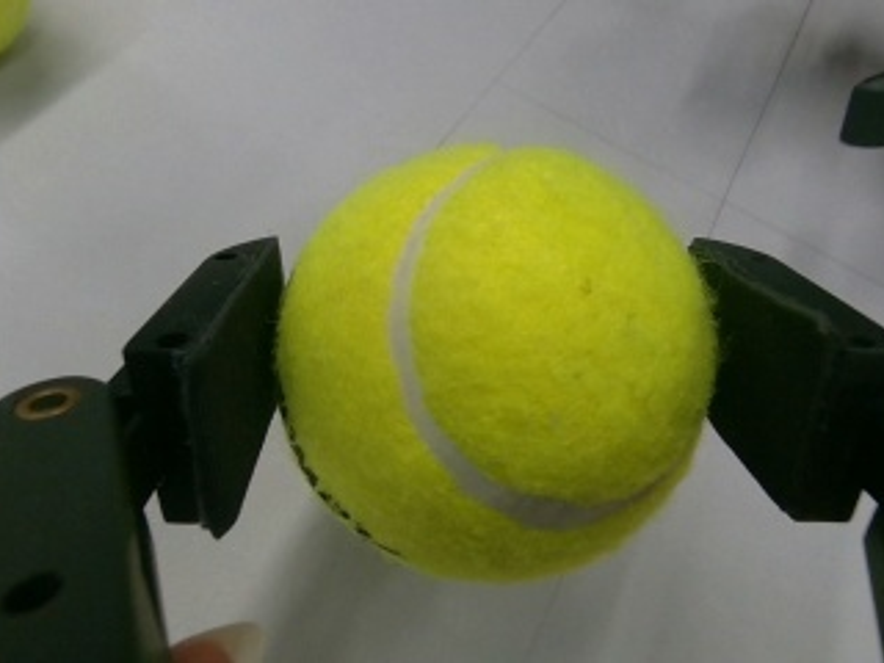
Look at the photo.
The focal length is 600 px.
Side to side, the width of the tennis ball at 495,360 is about 5.4 cm.
